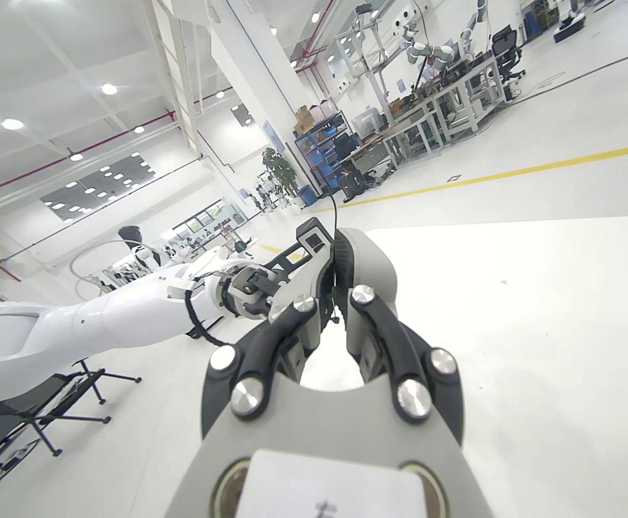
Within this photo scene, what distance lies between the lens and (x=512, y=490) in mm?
198

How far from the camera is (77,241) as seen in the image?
210.89 inches

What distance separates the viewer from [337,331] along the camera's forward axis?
19.67 inches

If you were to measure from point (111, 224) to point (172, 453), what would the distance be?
6.575 m

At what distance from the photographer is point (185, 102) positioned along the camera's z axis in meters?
5.444

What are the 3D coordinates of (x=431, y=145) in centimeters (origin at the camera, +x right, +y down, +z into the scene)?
(174.5, -170.5, 383.3)

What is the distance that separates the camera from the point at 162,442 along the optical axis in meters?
1.545

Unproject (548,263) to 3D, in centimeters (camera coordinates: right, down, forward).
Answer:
(35.0, 3.5, 35.4)

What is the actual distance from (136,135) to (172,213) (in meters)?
2.222

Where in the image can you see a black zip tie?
(335, 221)

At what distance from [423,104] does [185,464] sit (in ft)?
15.222

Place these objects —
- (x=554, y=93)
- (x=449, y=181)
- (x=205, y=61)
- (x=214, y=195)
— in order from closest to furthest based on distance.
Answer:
(x=449, y=181)
(x=554, y=93)
(x=205, y=61)
(x=214, y=195)

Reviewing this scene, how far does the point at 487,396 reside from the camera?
0.263m

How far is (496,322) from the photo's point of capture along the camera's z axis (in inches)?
12.85

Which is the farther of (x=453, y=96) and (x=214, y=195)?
(x=214, y=195)

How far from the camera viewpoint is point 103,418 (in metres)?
2.315

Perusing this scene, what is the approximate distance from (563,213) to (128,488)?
318.9 centimetres

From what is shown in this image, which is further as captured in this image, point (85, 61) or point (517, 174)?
point (85, 61)
